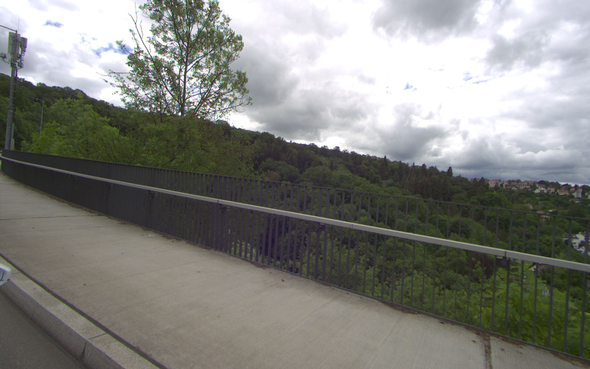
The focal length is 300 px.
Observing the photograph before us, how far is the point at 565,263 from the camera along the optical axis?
9.36ft

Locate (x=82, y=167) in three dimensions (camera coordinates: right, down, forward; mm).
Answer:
(-6046, -689, 8563)

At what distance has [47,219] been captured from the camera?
6.52m

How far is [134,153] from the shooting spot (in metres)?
10.3

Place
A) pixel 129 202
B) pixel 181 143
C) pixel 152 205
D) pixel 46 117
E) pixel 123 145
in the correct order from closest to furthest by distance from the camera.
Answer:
pixel 152 205
pixel 129 202
pixel 181 143
pixel 123 145
pixel 46 117

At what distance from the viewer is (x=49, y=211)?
24.3 feet

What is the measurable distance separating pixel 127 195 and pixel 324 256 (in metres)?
30.2

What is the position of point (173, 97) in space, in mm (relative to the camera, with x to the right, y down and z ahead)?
(-3350, -2486, 8275)

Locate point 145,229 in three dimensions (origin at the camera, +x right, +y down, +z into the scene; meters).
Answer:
(-3.23, 0.76, 6.49)

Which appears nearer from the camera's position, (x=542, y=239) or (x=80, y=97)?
(x=542, y=239)

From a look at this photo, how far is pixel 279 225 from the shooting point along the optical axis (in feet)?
15.7

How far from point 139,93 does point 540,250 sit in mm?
11221

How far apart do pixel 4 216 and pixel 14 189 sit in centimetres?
585

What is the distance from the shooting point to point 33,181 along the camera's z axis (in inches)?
458

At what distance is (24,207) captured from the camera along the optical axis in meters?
7.64

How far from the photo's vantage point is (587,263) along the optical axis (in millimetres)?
2892

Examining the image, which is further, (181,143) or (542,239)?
(181,143)

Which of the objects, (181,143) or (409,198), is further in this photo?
(181,143)

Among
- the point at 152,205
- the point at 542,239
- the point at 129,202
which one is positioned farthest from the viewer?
the point at 129,202

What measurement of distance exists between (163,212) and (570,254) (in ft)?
21.1

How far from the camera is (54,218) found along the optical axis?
6.72 m

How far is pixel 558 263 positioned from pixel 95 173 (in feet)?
31.1

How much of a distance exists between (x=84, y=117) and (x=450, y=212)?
53.4 ft
